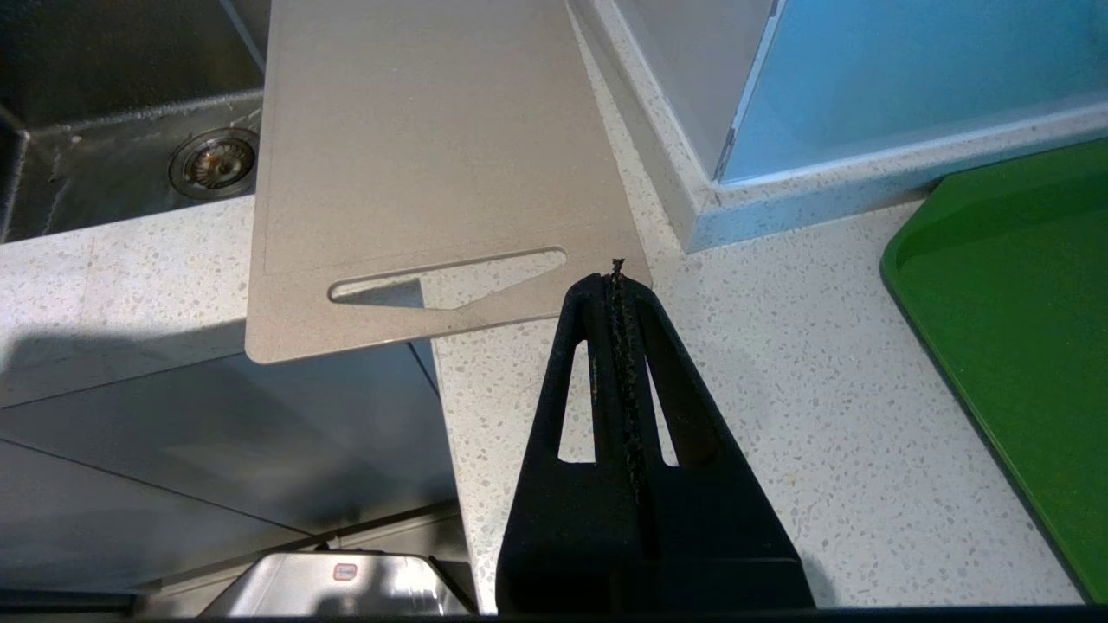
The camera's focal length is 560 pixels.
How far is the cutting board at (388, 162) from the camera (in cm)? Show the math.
True size ≈ 24.9 cm
Edges: (257, 183), (604, 128)
Size in the image = sqrt((604 - 257)^2 + (183 - 128)^2) = 351 px
Distance from the camera = focal length * true size / size in the image = 560 * 24.9 / 351 = 39.7 cm
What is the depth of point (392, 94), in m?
0.428
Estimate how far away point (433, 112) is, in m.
0.418
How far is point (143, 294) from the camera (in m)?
0.356
